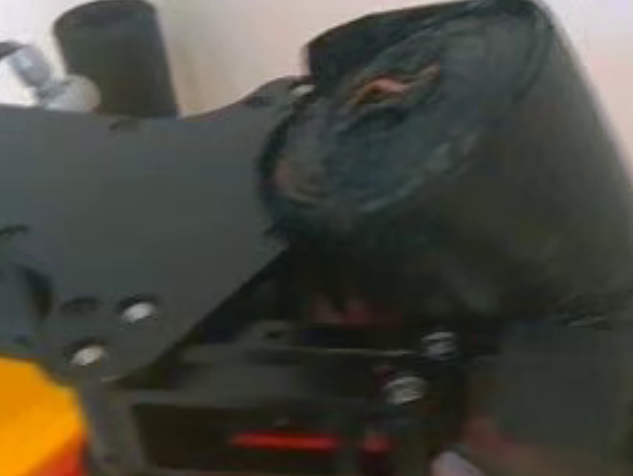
range to the spot at pixel 535,467 = 13.7 centimetres
depth reading for the spot at pixel 368,413 = 12.0 centimetres
the spot at pixel 424,437 observed depth = 12.1 centimetres
